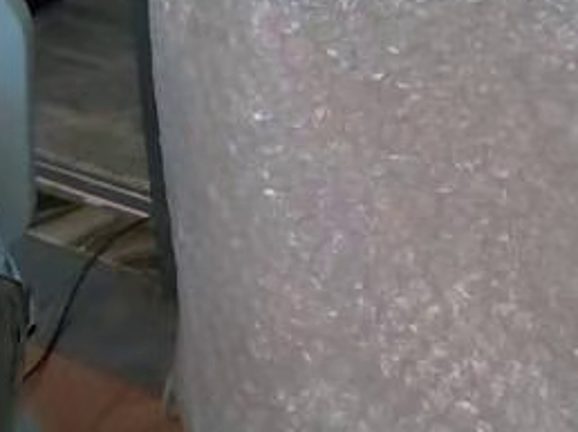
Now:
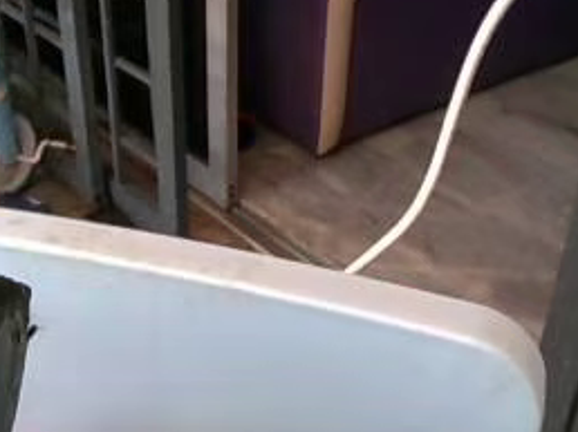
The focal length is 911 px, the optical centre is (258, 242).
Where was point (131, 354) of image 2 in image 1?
out of view
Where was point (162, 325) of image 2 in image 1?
out of view
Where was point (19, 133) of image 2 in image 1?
out of view
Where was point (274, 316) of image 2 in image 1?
out of view
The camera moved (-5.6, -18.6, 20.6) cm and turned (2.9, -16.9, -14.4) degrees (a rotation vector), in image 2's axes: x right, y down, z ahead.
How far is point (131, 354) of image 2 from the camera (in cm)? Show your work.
Same point in image 1: out of view, so can't triangulate
Depth: about 41.1 cm
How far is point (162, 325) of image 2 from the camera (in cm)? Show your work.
Same point in image 1: out of view, so can't triangulate
Depth: about 39.9 cm
